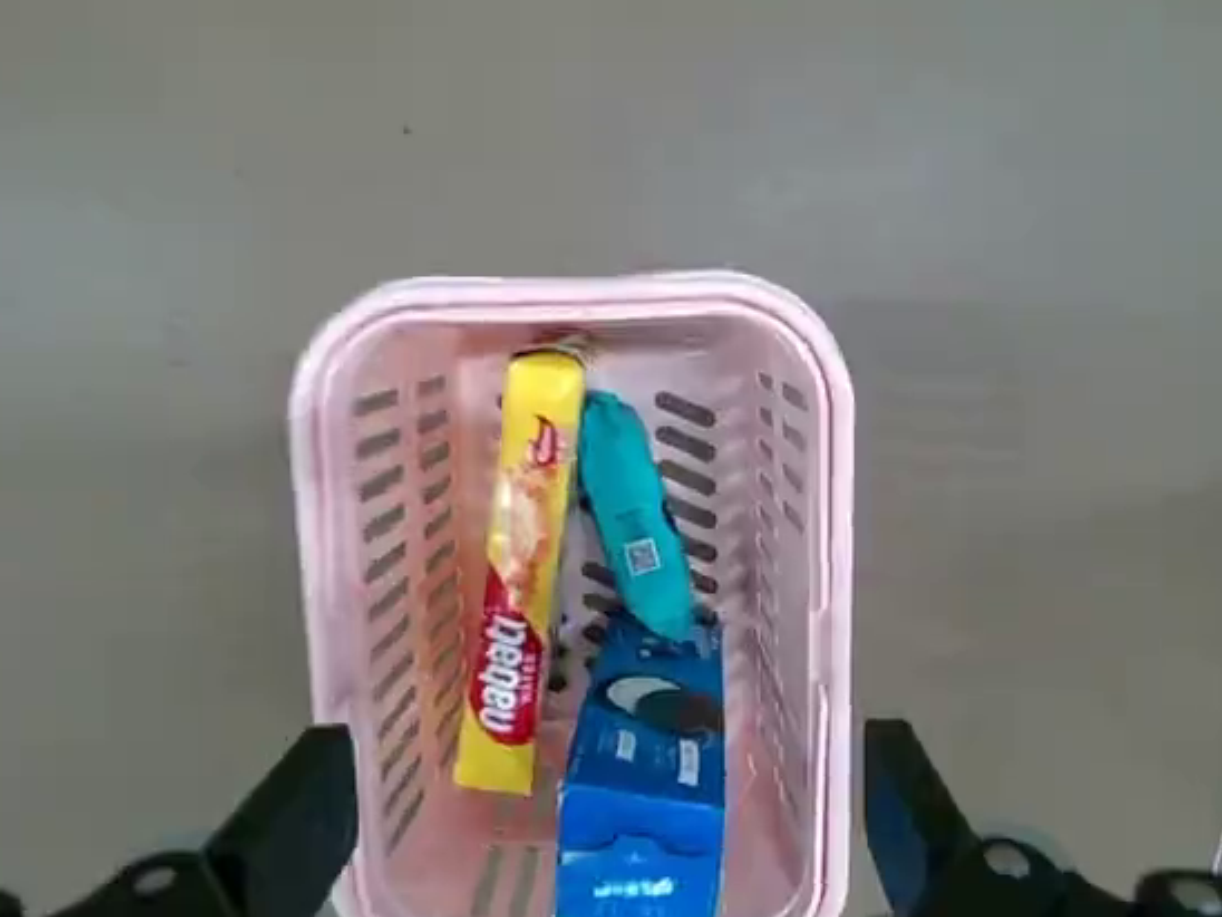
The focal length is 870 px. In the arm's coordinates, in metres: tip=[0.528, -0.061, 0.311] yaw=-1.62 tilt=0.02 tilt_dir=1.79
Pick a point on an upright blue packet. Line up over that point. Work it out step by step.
Upright blue packet: at (638, 797)
Going straight down, the gripper lands at: (659, 470)
Error right in the picture ≈ -0.004 m
Error up in the picture ≈ -0.090 m
Picture right, in the arm's axes = (cos(yaw), sin(yaw)) = (cos(-1.62), sin(-1.62)) = (-0.049, -0.999)
Picture up, in the arm's axes = (-sin(yaw), cos(yaw)) = (0.999, -0.049)
Move = error right × picture right + error up × picture up = -0.004 × (-0.049, -0.999) + (-0.090) × (0.999, -0.049) = (-0.090, 0.008) m
Target = tip + move = (0.528, -0.061) + (-0.090, 0.008) = (0.438, -0.053) m
Length of the move = √((-0.090)² + 0.008²) = 0.090 m
Lined up before moving (within 0.02 m)? 0.090 ≥ 0.02, so no
